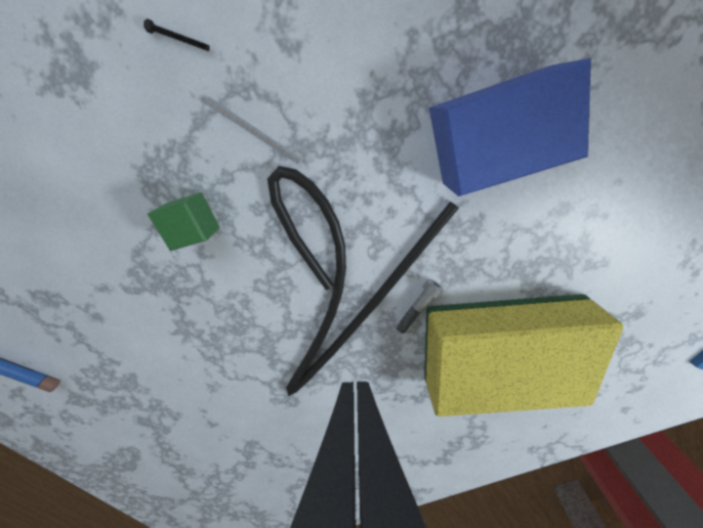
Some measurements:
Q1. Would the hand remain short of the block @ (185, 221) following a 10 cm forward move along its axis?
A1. No.

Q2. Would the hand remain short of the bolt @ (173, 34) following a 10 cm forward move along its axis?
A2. No.

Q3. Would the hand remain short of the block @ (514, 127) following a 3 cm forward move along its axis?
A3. Yes.

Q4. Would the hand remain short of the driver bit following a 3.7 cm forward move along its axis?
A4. Yes.

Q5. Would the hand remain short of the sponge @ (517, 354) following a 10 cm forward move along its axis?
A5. No.

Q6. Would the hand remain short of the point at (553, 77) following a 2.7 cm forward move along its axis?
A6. Yes.

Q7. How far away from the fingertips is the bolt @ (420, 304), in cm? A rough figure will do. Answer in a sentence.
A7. That's about 10 cm.

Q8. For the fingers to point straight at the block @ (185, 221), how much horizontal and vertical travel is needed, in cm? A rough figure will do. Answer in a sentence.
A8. 9 cm left and 4 cm up should do it.

